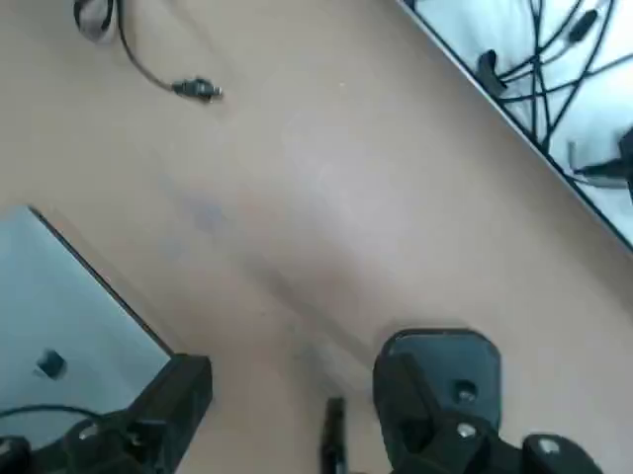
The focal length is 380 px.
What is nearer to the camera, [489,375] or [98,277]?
[489,375]

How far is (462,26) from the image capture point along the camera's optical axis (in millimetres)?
402

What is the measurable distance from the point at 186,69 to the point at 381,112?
0.710 feet

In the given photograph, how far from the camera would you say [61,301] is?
1.373 ft

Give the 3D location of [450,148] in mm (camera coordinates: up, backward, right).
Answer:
(98, -403, 138)

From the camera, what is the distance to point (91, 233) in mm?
424

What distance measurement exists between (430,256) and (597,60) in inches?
10.57

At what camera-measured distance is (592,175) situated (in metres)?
0.387

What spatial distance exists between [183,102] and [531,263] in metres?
0.412

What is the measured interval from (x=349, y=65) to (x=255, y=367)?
34.3 centimetres

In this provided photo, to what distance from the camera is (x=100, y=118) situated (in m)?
0.420

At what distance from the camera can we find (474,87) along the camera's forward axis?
0.400 meters

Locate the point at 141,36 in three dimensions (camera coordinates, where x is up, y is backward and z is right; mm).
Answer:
(225, -415, -195)

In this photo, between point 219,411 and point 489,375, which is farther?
point 219,411

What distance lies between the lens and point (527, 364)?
406 millimetres

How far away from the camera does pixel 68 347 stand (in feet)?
1.376

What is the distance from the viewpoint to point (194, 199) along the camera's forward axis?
0.418 meters

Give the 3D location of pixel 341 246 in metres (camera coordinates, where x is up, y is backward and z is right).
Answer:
(-0.006, -0.412, 0.024)

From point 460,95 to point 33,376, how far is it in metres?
0.560

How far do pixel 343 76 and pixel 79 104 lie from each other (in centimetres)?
29.3

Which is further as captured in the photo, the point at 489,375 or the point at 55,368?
the point at 55,368
